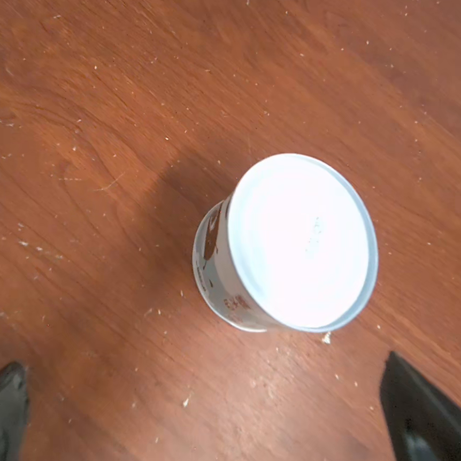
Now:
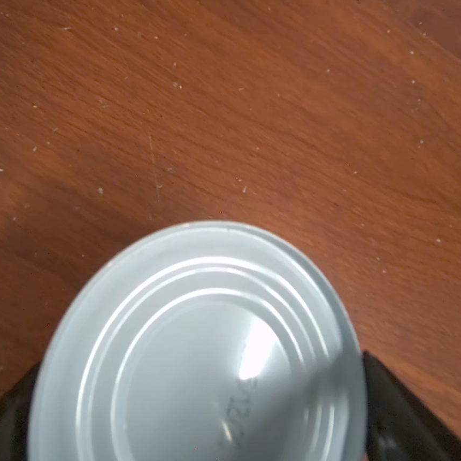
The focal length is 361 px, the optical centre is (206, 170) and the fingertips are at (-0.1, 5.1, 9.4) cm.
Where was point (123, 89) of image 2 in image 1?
[236, 109]
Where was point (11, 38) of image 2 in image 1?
[178, 70]
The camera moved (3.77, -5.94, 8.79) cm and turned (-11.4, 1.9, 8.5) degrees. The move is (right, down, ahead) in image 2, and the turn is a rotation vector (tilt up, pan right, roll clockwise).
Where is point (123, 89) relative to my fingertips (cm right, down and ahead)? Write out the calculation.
In image 1: (236, 109)
Lens distortion: small
Without the rotation = (236, 109) rotated by (11.4, -1.9, -8.5) degrees = (210, 29)
Disparity in x = 210 - 123 = 87 px
Pixels from centre = 210 - 206 = 4 px
Depth = (focal length × move right - pixels from centre × move ahead) / disparity = (361 × 3.77 - 4 × 8.79) / 87 = (1360.97 - 35.16) / 87 = 1325.81 / 87 = 15.2 cm
Right of the camera ≈ -3.5 cm
Down from the camera ≈ -3.2 cm
From the fingertips = (right, down, depth) - fingertips = (-3.5, -3.2, 15.2) - (-0.1, 5.1, 9.4) = (-3.4, -8.3, 5.8) cm
Between the fingers? no
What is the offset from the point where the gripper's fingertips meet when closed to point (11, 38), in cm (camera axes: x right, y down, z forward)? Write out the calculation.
In image 1: (178, 70)
Lens distortion: small
Without the rotation = (178, 70) rotated by (11.4, -1.9, -8.5) degrees = (142, -6)
Disparity in x = 142 - 11 = 131 px
Pixels from centre = 142 - 206 = -64 px
Depth = (focal length × move right - pixels from centre × move ahead) / disparity = (361 × 3.77 - (-64) × 8.79) / 131 = (1360.97 - (-562.56)) / 131 = 1923.53 / 131 = 14.7 cm
Right of the camera ≈ -8.0 cm
Down from the camera ≈ -5.0 cm
From the fingertips = (right, down, depth) - fingertips = (-8.0, -5.0, 14.7) - (-0.1, 5.1, 9.4) = (-7.9, -10.1, 5.3) cm
Between the fingers? no
